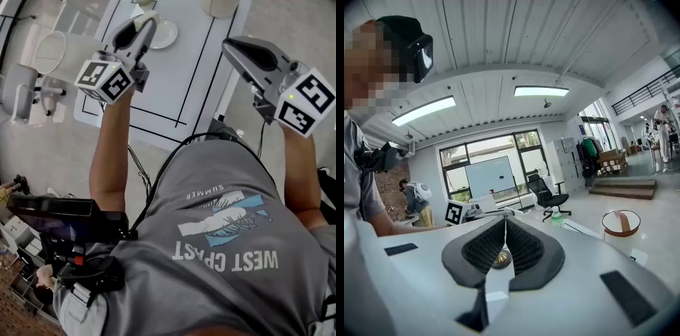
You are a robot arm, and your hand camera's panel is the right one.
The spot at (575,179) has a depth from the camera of 288 cm.
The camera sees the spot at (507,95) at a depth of 189 cm.
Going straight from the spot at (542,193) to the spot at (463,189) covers 239 cm.
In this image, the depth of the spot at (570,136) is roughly 359 cm.
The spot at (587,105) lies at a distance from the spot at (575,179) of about 238 cm.
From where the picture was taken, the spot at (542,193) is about 195 cm away.
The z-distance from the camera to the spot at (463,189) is 292 cm.
